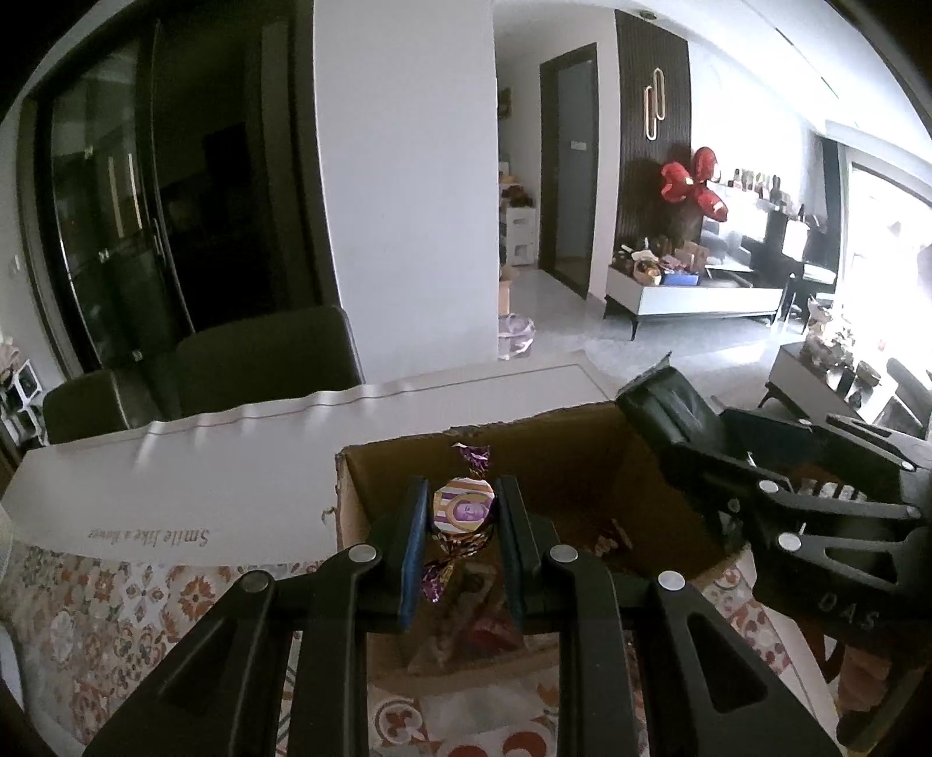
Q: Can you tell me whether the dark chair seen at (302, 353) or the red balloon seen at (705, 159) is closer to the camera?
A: the dark chair
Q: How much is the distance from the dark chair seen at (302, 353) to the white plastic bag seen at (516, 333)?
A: 1236 millimeters
